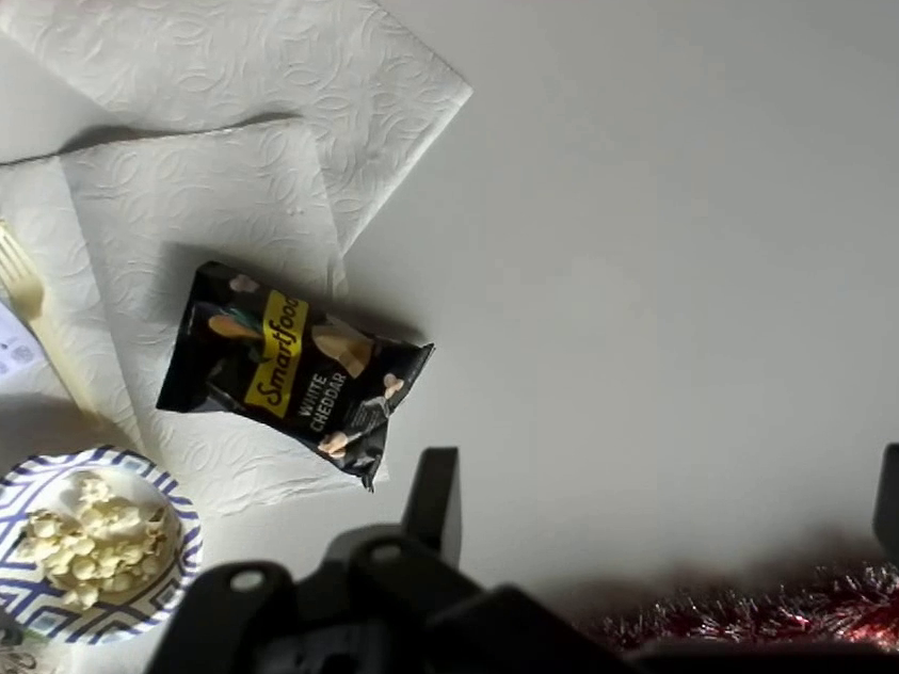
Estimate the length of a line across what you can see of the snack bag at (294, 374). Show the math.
Real size ≈ 15.9 cm
Endpoints: (178, 331), (393, 411)
Size in the image = √((393 - 178)² + (411 - 331)²) = 229 px
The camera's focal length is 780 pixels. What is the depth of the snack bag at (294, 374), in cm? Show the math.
Distance from the camera = focal length × real size / size in the image = 780 × 15.9 / 229 = 54.2 cm
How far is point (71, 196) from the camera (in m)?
0.56
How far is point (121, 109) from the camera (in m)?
0.55
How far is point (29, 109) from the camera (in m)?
0.55
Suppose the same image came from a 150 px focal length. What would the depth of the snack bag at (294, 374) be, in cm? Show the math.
Distance from the camera = focal length × real size / size in the image = 150 × 15.9 / 229 = 10.4 cm
